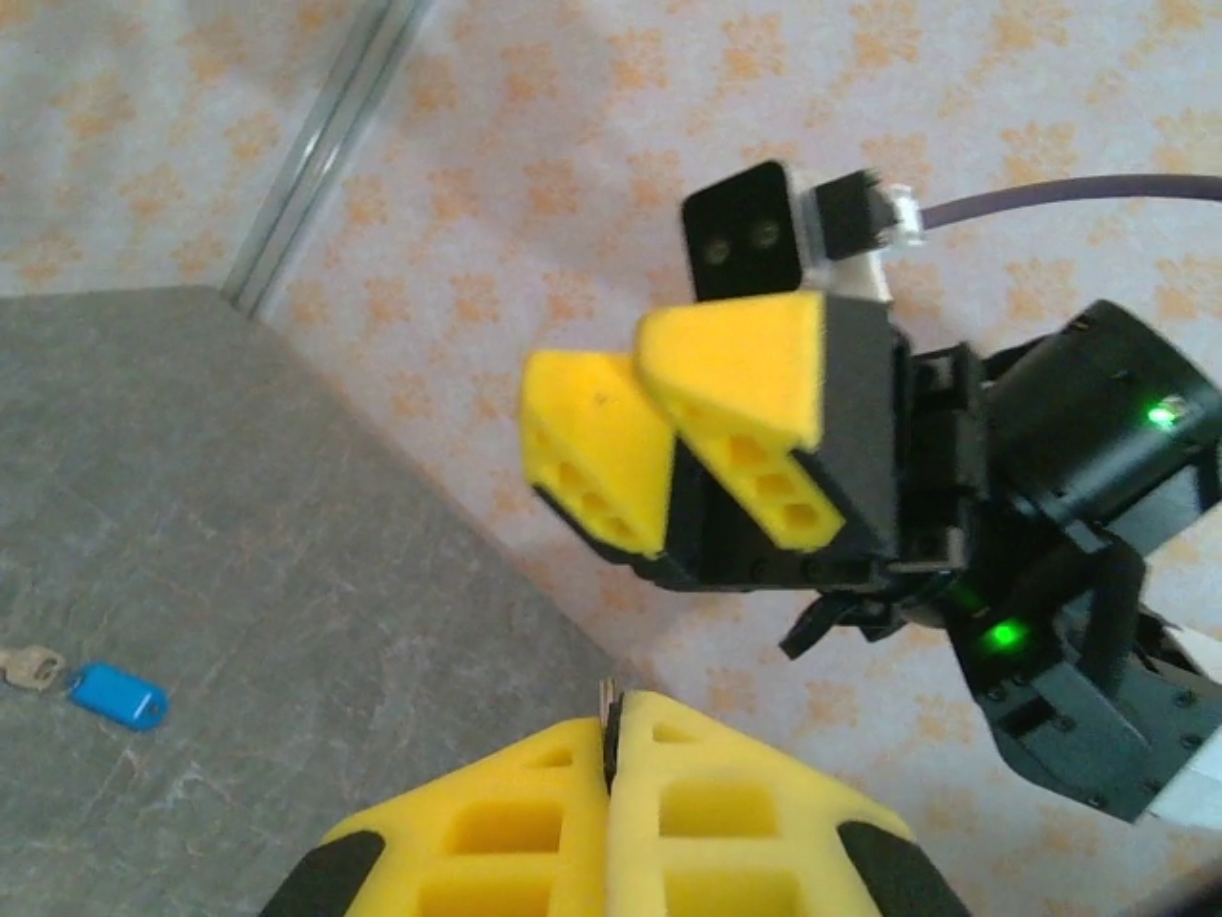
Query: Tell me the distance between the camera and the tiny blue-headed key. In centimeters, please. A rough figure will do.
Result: 39
